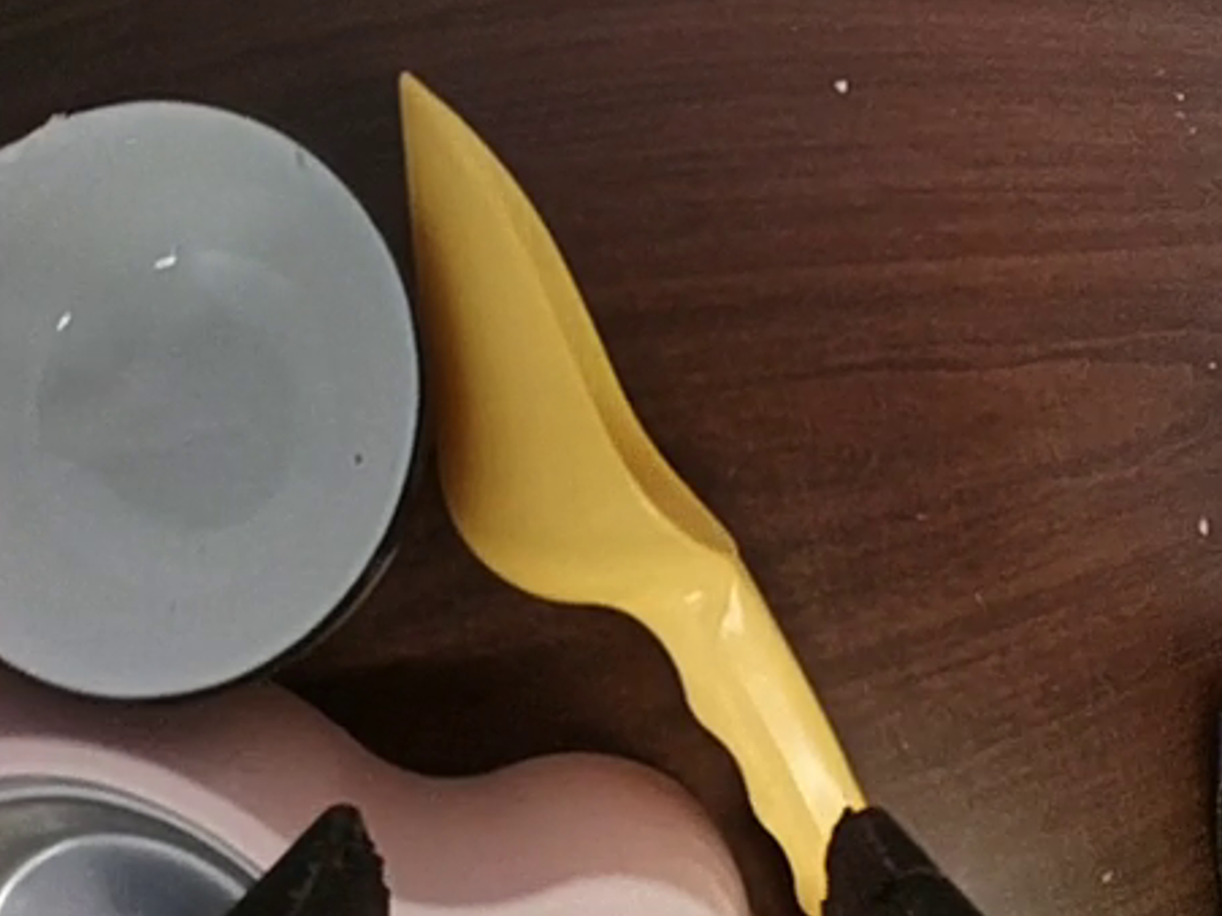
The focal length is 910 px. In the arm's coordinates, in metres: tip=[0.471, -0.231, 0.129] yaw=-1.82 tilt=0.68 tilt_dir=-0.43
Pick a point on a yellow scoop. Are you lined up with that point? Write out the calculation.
Yellow scoop: at (567, 505)
Spot straight below the gripper: (531, 726)
Offset right in the image ≈ 0.002 m
Offset up in the image ≈ 0.048 m
Image right, in the arm's axes = (cos(yaw), sin(yaw)) = (cos(-1.82), sin(-1.82)) = (-0.247, -0.969)
Image up, in the arm's axes = (-sin(yaw), cos(yaw)) = (0.969, -0.247)
Move = offset right × image right + offset up × image up = 0.002 × (-0.247, -0.969) + 0.048 × (0.969, -0.247) = (0.046, -0.014) m
New position = tip + move = (0.471, -0.231) + (0.046, -0.014) = (0.517, -0.245) m
Distance to move = √(0.046² + (-0.014)²) = 0.048 m
Lined up (within 0.02 m)? 0.048 ≥ 0.02, so no
